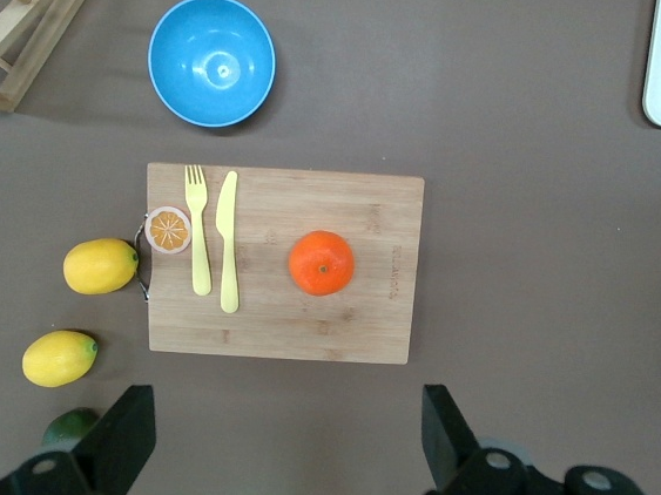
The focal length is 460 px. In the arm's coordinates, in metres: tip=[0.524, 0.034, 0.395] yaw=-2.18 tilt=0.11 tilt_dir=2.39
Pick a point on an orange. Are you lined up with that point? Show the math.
Orange: pixel (321, 259)
Spot straight below the gripper: (314, 212)
Offset right in the image ~ 0.008 m
Offset up in the image ~ -0.042 m
Image right, in the arm's axes = (cos(yaw), sin(yaw)) = (cos(-2.18), sin(-2.18)) = (-0.572, -0.820)
Image up, in the arm's axes = (-sin(yaw), cos(yaw)) = (0.820, -0.572)
Move = offset right * image right + offset up * image up = 0.008 * (-0.572, -0.820) + (-0.042) * (0.820, -0.572) = (-0.039, 0.017) m
Goal = tip + move = (0.524, 0.034) + (-0.039, 0.017) = (0.485, 0.051) m
Distance to move = sqrt((-0.039)**2 + 0.017**2) = 0.043 m
Lined up (within 0.02 m)? 0.043 >= 0.02, so no
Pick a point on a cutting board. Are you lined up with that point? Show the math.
Cutting board: pixel (359, 324)
Spot straight below the gripper: (314, 212)
Offset right in the image ~ 0.054 m
Offset up in the image ~ -0.143 m
Image right, in the arm's axes = (cos(yaw), sin(yaw)) = (cos(-2.18), sin(-2.18)) = (-0.572, -0.820)
Image up, in the arm's axes = (-sin(yaw), cos(yaw)) = (0.820, -0.572)
Move = offset right * image right + offset up * image up = 0.054 * (-0.572, -0.820) + (-0.143) * (0.820, -0.572) = (-0.148, 0.038) m
Goal = tip + move = (0.524, 0.034) + (-0.148, 0.038) = (0.376, 0.072) m
Distance to move = sqrt((-0.148)**2 + 0.038**2) = 0.153 m
Lined up (within 0.02 m)? 0.153 >= 0.02, so no
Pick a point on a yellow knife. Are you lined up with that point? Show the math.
Yellow knife: pixel (227, 199)
Spot straight below the gripper: (314, 212)
Offset right in the image ~ -0.103 m
Offset up in the image ~ 0.017 m
Image right, in the arm's axes = (cos(yaw), sin(yaw)) = (cos(-2.18), sin(-2.18)) = (-0.572, -0.820)
Image up, in the arm's axes = (-sin(yaw), cos(yaw)) = (0.820, -0.572)
Move = offset right * image right + offset up * image up = -0.103 * (-0.572, -0.820) + 0.017 * (0.820, -0.572) = (0.073, 0.075) m
Goal = tip + move = (0.524, 0.034) + (0.073, 0.075) = (0.597, 0.109) m
Distance to move = sqrt(0.073**2 + 0.075**2) = 0.105 m
Lined up (within 0.02 m)? 0.105 >= 0.02, so no
